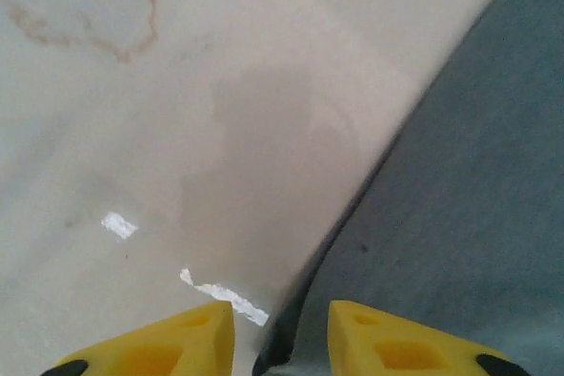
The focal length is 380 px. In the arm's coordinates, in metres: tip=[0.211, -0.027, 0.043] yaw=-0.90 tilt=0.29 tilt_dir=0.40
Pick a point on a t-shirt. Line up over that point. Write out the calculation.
T-shirt: at (465, 238)
Going straight down, the gripper lands at: (273, 273)
Error right in the image ≈ 0.062 m
Error up in the image ≈ 0.009 m
Image right, in the arm's axes = (cos(yaw), sin(yaw)) = (cos(-0.90), sin(-0.90)) = (0.622, -0.783)
Image up, in the arm's axes = (-sin(yaw), cos(yaw)) = (0.783, 0.622)
Move = error right * image right + error up * image up = 0.062 * (0.622, -0.783) + 0.009 * (0.783, 0.622) = (0.046, -0.043) m
Goal = tip + move = (0.211, -0.027) + (0.046, -0.043) = (0.257, -0.070) m
Distance to move = sqrt(0.046^2 + (-0.043)^2) = 0.063 m
Lined up already (within 0.02 m)? 0.063 >= 0.02, so no
